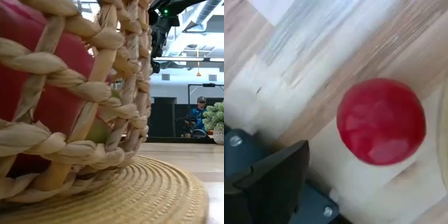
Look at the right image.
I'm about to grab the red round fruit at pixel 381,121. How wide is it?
To fit around the red round fruit at pixel 381,121, the fingers should spread 66 millimetres.
